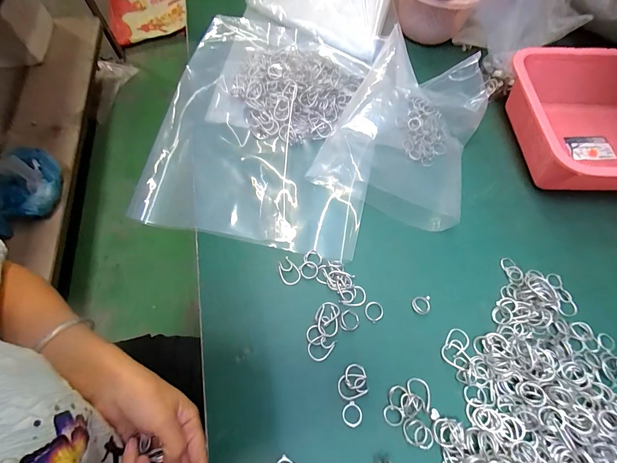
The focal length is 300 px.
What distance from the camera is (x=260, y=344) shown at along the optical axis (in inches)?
12.74

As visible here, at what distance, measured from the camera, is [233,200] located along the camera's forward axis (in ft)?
1.303

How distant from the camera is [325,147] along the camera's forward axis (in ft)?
1.301

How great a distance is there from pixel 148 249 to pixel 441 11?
117.1cm

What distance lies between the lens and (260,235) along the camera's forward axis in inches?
14.77

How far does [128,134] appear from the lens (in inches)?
55.29

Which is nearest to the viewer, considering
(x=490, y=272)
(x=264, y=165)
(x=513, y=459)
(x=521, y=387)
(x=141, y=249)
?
(x=513, y=459)

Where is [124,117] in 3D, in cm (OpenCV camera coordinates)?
(-89.3, -55.3, 146.8)

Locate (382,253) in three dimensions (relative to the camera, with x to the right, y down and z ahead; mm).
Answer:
(91, 28, 372)

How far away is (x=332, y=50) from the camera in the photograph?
0.524 m

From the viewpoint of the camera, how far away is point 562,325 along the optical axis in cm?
34.0

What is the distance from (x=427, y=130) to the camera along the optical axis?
0.457 m

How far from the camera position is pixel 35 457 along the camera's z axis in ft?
0.596

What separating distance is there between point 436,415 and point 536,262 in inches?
8.96

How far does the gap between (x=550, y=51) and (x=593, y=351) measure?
1.298 feet

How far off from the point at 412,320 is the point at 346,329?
75mm

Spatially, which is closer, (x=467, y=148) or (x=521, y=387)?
(x=521, y=387)

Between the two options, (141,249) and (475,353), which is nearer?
(475,353)

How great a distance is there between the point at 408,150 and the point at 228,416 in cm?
40.2

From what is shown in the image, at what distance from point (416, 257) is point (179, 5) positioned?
1.926 meters

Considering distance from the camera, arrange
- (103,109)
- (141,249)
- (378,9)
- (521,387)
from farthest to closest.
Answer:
1. (103,109)
2. (141,249)
3. (378,9)
4. (521,387)

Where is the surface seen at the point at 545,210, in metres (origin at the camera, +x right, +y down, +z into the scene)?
(0.324, -0.028, 0.413)

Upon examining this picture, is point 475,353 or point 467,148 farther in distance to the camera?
point 467,148
